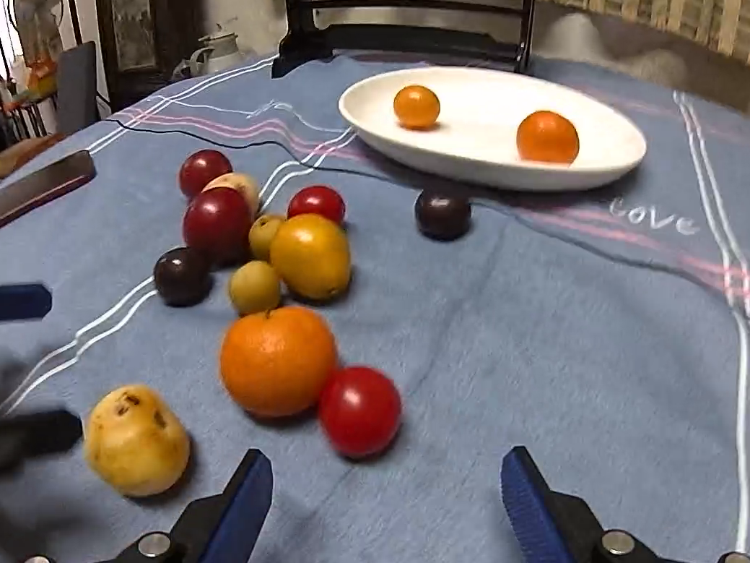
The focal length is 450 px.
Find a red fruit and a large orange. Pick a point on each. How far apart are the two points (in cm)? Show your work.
Red fruit: at (359, 411), depth ≈ 14.2 cm
Large orange: at (277, 360), depth ≈ 14.4 cm
Gap across the image ≈ 3.2 cm
Depth gap = 14.4 - 14.2 = 0.2 cm
Distance = sqrt(gap across the image^2 + depth gap^2) = sqrt(3.2^2 + 0.2^2) = 3.2 cm
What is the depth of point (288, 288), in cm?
21.5
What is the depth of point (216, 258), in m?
0.220
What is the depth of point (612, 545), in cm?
7.0
